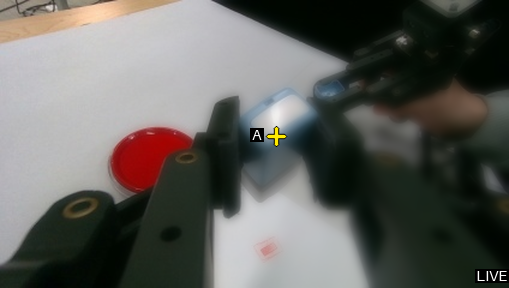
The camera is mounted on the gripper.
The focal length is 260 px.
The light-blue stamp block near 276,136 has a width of 0.032 m.
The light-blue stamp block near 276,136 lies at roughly 0.088 m from the camera.
